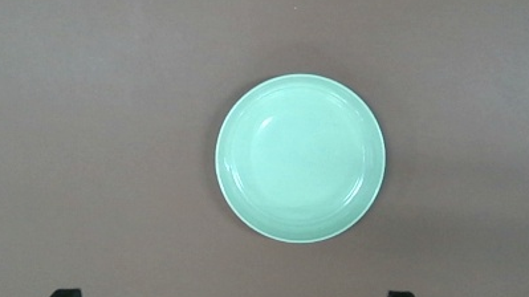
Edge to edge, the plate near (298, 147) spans 20 cm.
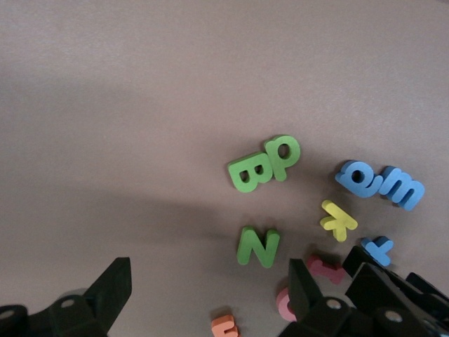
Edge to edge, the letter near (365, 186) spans 2 cm.
